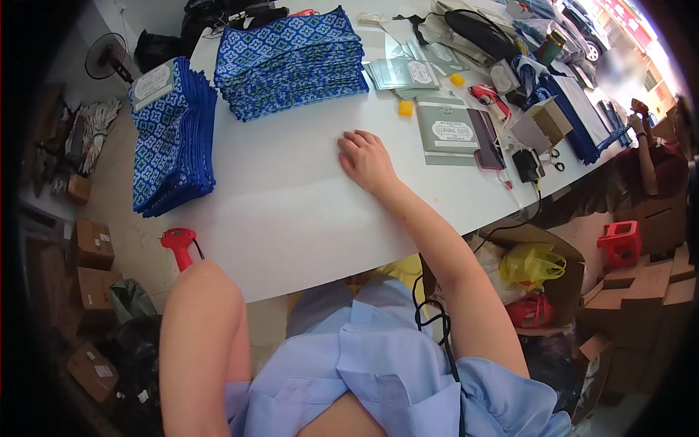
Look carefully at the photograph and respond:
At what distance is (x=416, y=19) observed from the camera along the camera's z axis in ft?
1.805

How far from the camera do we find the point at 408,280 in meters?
0.537

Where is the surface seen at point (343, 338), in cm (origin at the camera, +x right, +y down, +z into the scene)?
(-1.9, 15.2, 24.1)

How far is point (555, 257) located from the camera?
0.746 metres

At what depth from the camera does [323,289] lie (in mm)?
539

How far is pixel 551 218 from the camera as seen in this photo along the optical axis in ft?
3.670

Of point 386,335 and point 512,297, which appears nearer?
point 386,335

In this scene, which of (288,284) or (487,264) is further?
(487,264)

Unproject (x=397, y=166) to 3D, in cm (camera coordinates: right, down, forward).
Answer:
(7.7, -9.3, 44.0)

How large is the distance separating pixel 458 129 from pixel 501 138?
0.433 feet

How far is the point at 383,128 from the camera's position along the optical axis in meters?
0.464

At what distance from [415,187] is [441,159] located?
0.092 m

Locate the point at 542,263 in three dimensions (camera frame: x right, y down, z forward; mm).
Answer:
(909, 252, 813)

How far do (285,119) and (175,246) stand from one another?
377 mm

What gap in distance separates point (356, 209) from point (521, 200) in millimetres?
391

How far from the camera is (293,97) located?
435 millimetres

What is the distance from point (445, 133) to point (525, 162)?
0.712ft

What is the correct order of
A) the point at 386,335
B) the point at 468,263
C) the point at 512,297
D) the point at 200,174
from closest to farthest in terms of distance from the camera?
1. the point at 386,335
2. the point at 468,263
3. the point at 200,174
4. the point at 512,297

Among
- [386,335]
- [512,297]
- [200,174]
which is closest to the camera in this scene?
[386,335]

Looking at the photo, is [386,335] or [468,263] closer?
[386,335]

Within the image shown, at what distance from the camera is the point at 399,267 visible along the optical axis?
55.0 cm

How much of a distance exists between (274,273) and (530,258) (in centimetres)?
110.6

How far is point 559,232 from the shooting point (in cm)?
102.0
